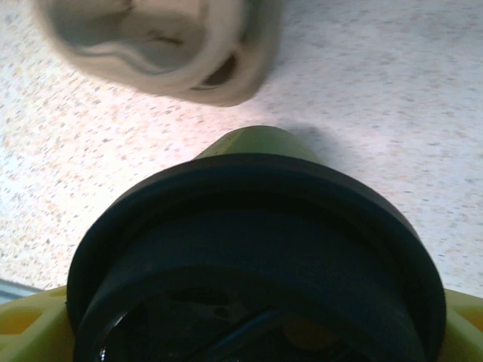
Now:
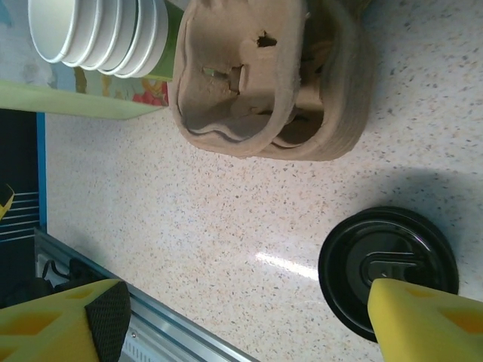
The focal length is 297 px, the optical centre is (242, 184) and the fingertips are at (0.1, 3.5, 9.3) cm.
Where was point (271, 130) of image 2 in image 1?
[204, 67]
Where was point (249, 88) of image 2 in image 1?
[150, 4]
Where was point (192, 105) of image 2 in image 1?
[69, 7]
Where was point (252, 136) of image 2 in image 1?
[176, 69]
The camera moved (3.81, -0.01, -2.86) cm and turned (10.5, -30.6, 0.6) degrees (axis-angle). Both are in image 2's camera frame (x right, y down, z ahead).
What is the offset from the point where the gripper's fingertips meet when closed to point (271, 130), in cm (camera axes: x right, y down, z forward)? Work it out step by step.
In image 1: (204, 67)
Lens distortion: small
Without the rotation = (204, 67) rotated by (-10.5, 30.6, -0.6) degrees = (367, 121)
Parallax in x = 367 - 271 = 96 px
Pixels from centre = 367 - 242 = 125 px
Depth = (focal length * move right - pixels from centre * move ahead) / parallax = (297 * 3.81 - 125 * (-2.86)) / 96 = (1131.57 - (-357.5)) / 96 = 1489.07 / 96 = 15.5 cm
Right of the camera = (x - centre x) * depth / focal length = (271 - 242) * 15.5 / 297 = 1.5 cm
Down from the camera = (y - centre y) * depth / focal length = (130 - 184) * 15.5 / 297 = -2.8 cm
Offset = (right, down, depth) - fingertips = (1.5, -2.8, 15.5) - (0.1, 3.5, 9.3) = (1.4, -6.3, 6.2) cm
Would closing now pinch that exact spot? no
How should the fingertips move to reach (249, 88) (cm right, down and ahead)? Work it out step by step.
In image 1: (150, 4)
Lens distortion: small
Without the rotation = (150, 4) rotated by (-10.5, 30.6, -0.6) degrees = (313, 75)
Parallax in x = 313 - 249 = 64 px
Pixels from centre = 313 - 242 = 71 px
Depth = (focal length * move right - pixels from centre * move ahead) / parallax = (297 * 3.81 - 71 * (-2.86)) / 64 = (1131.57 - (-203.06)) / 64 = 1334.63 / 64 = 20.9 cm
Right of the camera = (x - centre x) * depth / focal length = (249 - 242) * 20.9 / 297 = 0.5 cm
Down from the camera = (y - centre y) * depth / focal length = (88 - 184) * 20.9 / 297 = -6.8 cm
Offset = (right, down, depth) - fingertips = (0.5, -6.8, 20.9) - (0.1, 3.5, 9.3) = (0.4, -10.3, 11.6) cm
Would closing now pinch that exact spot? no
